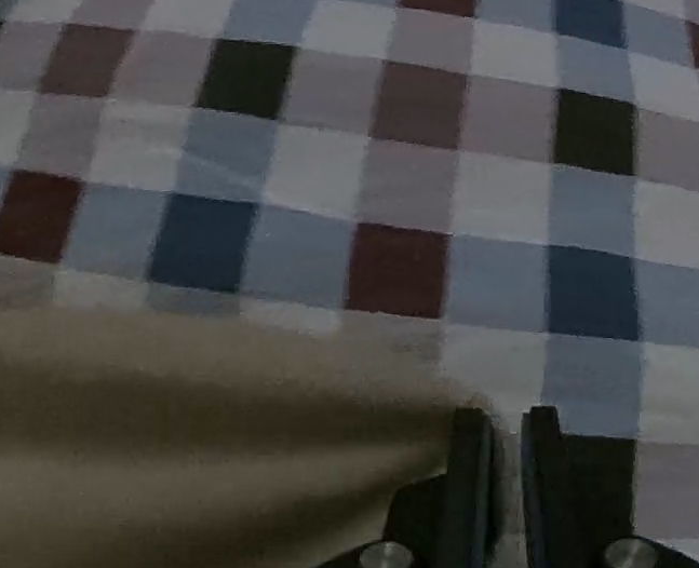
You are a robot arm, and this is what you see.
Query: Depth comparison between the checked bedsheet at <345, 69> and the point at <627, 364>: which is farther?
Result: the checked bedsheet at <345, 69>
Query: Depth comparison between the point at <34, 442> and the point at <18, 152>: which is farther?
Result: the point at <18, 152>
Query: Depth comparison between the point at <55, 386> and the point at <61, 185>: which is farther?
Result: the point at <61, 185>
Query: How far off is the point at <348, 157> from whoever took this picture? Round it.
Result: 18 cm
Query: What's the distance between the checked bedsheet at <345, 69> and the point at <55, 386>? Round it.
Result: 12 cm
